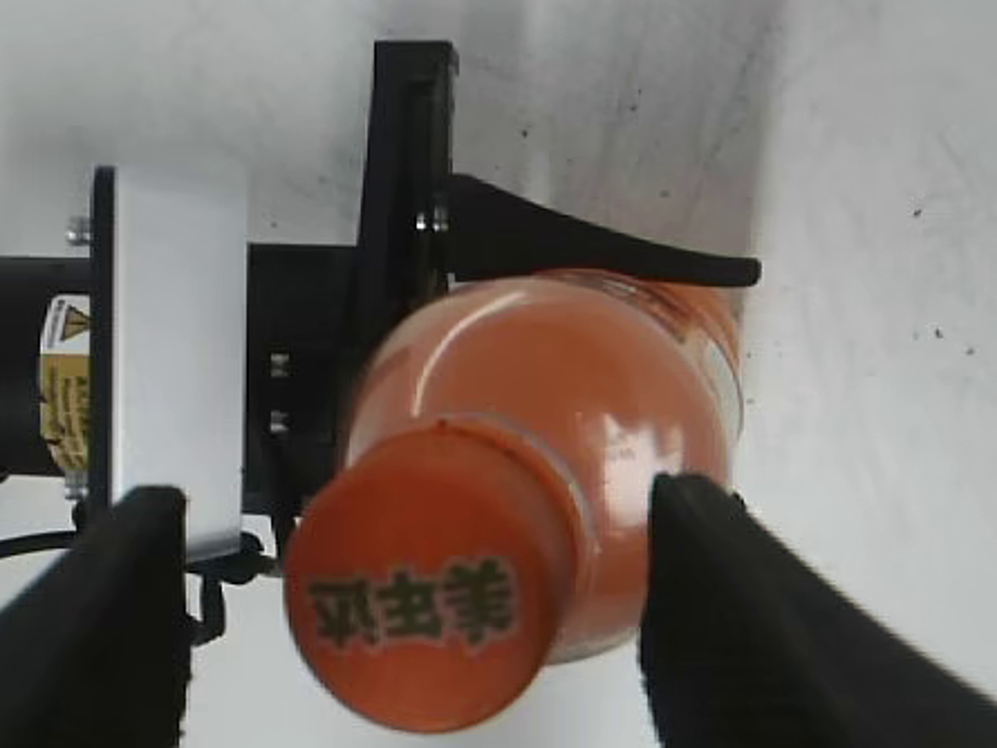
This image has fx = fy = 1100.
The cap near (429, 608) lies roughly 0.4 in from the fingertips.
